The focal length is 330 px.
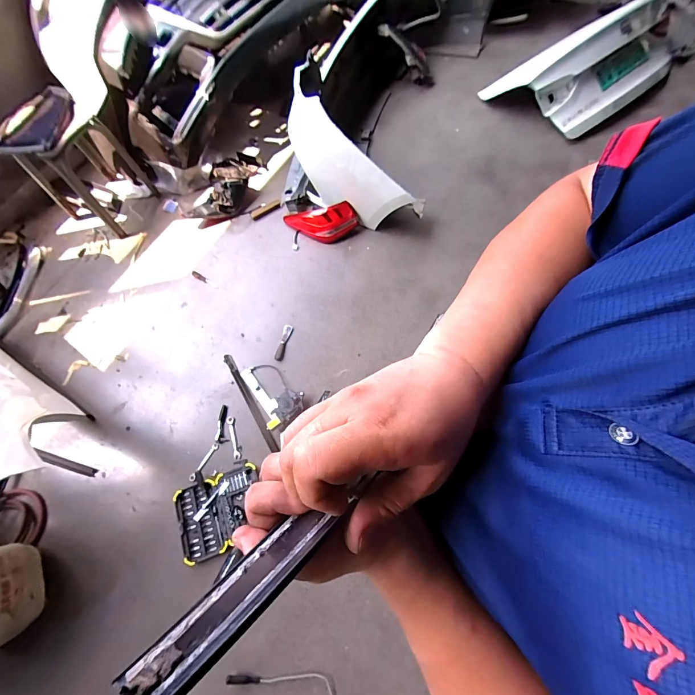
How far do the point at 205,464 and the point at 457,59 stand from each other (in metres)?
2.76

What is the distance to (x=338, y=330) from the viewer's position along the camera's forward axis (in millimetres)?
1497

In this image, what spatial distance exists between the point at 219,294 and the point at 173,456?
0.72 m

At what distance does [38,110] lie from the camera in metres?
1.30

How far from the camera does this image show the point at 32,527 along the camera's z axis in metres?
1.21

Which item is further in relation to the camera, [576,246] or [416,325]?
[416,325]

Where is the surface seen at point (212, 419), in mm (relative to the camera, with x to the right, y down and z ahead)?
(-550, 294, 1357)

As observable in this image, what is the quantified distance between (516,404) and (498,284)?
0.10 m

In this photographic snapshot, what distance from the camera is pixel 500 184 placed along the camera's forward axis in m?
1.84

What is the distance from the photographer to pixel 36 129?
1.24m

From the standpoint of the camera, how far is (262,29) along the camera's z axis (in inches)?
63.93

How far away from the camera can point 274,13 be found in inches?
61.83

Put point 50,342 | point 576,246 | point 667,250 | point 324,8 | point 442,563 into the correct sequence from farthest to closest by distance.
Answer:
point 324,8, point 50,342, point 576,246, point 442,563, point 667,250

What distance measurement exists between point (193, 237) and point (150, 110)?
1.795 feet

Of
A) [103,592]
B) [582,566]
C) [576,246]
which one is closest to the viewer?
[582,566]

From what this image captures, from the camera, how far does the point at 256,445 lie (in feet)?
4.32

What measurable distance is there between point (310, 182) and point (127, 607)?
1.84 m

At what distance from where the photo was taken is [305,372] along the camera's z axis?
1418 mm

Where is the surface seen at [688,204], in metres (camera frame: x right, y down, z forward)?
(0.194, -0.081, 0.189)

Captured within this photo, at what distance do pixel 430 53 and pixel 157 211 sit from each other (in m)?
1.88

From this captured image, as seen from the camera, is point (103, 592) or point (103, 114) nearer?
point (103, 592)

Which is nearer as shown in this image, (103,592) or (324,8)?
(103,592)

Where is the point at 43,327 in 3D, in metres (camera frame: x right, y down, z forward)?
(-1.351, -0.087, 1.475)
